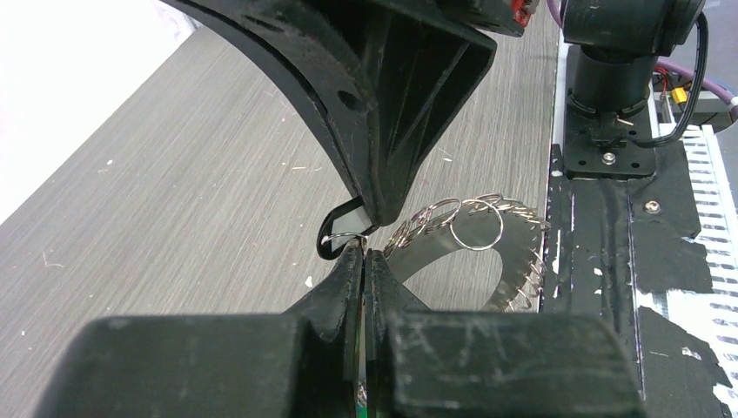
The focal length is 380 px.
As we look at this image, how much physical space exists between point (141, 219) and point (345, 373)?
0.482 m

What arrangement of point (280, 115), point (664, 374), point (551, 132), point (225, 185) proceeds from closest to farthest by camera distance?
point (664, 374)
point (551, 132)
point (225, 185)
point (280, 115)

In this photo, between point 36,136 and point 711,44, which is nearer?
point 711,44

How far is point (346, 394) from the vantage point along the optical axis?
0.063 m

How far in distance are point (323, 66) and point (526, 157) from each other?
0.328m

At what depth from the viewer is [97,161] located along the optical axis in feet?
1.868

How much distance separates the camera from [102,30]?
655 millimetres

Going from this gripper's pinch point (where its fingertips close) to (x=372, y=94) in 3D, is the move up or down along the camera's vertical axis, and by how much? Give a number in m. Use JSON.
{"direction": "up", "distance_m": 0.046}

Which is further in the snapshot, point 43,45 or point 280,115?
point 43,45

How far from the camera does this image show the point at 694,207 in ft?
0.943

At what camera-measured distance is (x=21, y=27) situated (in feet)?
1.824

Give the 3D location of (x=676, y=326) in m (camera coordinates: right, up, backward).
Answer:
(0.203, -0.075, -0.244)

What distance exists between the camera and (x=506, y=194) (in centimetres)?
34.4

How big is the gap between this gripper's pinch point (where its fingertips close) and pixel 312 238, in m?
0.229

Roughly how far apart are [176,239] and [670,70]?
21.60 inches

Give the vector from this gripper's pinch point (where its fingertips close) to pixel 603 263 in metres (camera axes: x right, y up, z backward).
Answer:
(0.181, -0.022, -0.134)

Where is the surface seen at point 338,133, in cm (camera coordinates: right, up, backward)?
(-0.9, 2.4, -11.5)

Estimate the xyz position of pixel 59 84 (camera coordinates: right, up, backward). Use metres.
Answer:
(-0.503, 0.206, -0.605)

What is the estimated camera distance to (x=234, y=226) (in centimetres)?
40.9

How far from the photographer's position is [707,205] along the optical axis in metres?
0.288

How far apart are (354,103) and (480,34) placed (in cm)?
4.9

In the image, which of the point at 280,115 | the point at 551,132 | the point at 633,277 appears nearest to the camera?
the point at 633,277

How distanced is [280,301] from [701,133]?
404 mm

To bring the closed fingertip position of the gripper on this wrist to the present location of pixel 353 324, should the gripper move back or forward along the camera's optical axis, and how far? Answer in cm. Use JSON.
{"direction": "back", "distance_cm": 6.6}

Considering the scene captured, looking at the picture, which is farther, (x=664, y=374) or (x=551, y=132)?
(x=551, y=132)

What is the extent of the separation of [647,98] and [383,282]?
0.375 m

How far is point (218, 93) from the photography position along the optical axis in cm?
60.0
